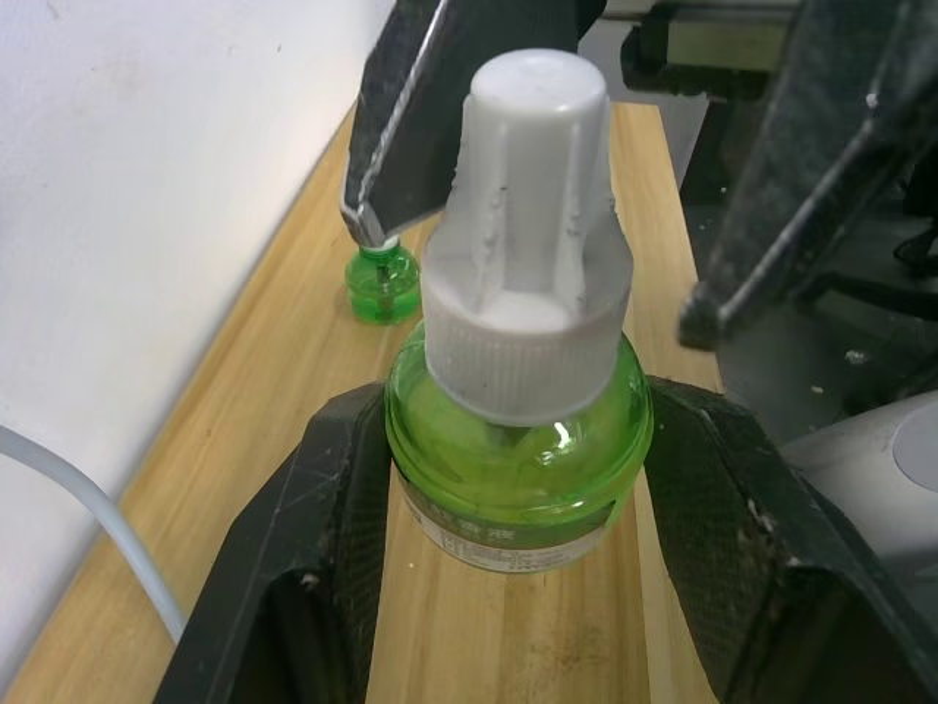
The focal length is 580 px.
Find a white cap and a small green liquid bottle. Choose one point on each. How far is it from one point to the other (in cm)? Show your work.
White cap: at (525, 279), depth ≈ 6.0 cm
Small green liquid bottle: at (383, 277), depth ≈ 32.2 cm
Gap in the image plane ≈ 6.0 cm
Depth gap = 32.2 - 6.0 = 26.2 cm
Straight-line distance = √(gap in the image plane² + depth gap²) = √(6.0² + 26.2²) = 26.9 cm
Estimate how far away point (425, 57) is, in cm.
6.3
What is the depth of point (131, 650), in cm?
22.4
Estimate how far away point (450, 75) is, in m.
0.067
